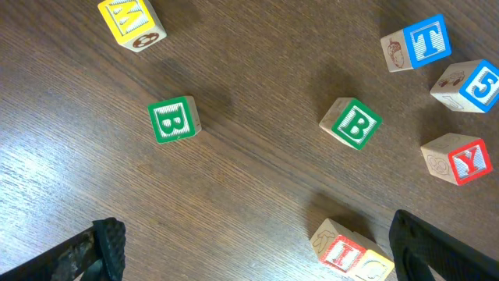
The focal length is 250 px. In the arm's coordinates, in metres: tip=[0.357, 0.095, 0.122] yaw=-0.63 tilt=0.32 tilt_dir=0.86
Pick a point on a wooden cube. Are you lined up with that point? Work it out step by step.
Wooden cube: at (454, 153)
Going straight down, the gripper lands at: (244, 158)
Error right in the image: about 0.167 m
Error up in the image: about 0.012 m
Image right, in the arm's axes = (cos(yaw), sin(yaw)) = (cos(-0.63), sin(-0.63)) = (0.808, -0.589)
Image up, in the arm's axes = (-sin(yaw), cos(yaw)) = (0.589, 0.808)
Move = error right * image right + error up * image up = 0.167 * (0.808, -0.589) + 0.012 * (0.589, 0.808) = (0.142, -0.089) m
Target = tip + move = (0.357, 0.095) + (0.142, -0.089) = (0.499, 0.006) m
Distance to move = sqrt(0.142^2 + (-0.089)^2) = 0.168 m
Lined up (within 0.02 m)? 0.168 >= 0.02, so no
